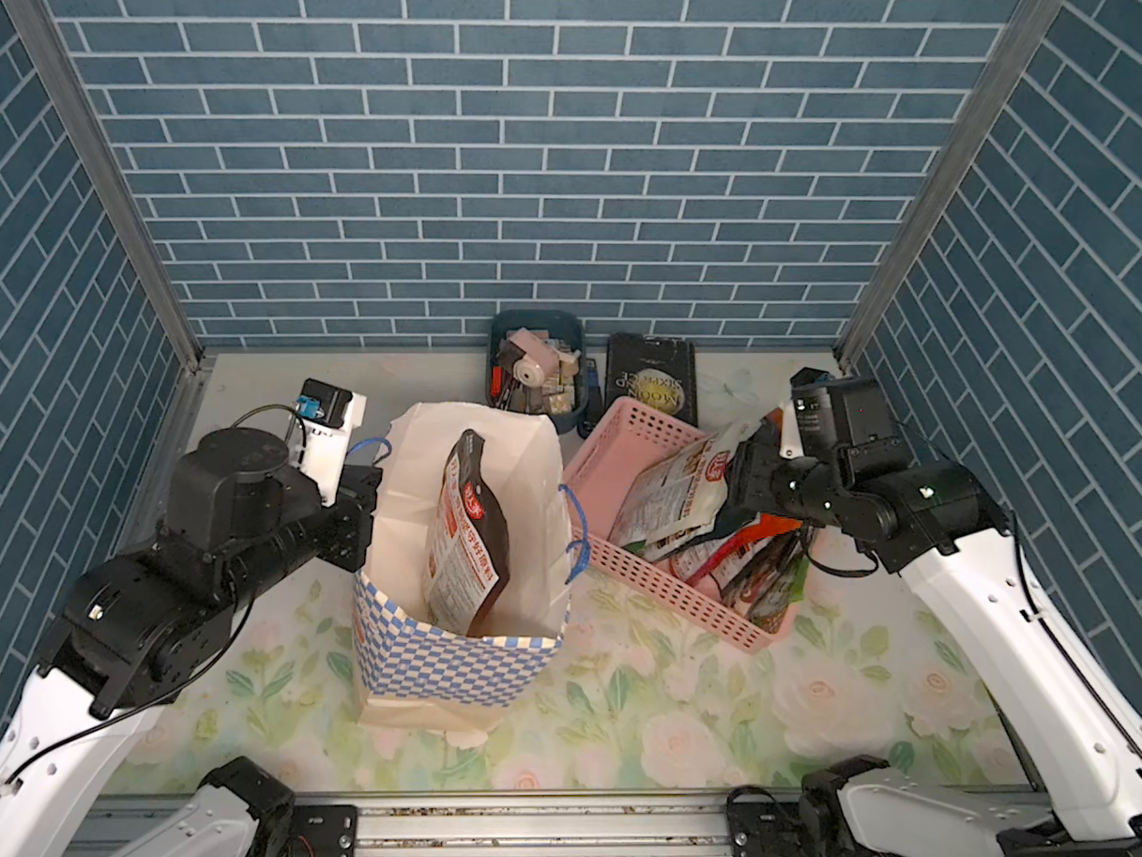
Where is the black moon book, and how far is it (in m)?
(625, 356), 1.222 m
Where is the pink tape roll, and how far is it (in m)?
(539, 364), 1.117 m
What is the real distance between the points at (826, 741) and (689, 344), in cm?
65.9
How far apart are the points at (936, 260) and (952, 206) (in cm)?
7.8
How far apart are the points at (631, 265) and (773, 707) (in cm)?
68.0
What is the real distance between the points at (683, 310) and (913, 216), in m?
0.365
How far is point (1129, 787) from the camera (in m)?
0.391
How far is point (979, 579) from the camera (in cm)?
45.8
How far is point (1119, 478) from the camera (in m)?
0.736
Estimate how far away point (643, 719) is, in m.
0.840
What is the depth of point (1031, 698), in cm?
42.9
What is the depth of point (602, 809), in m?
0.787
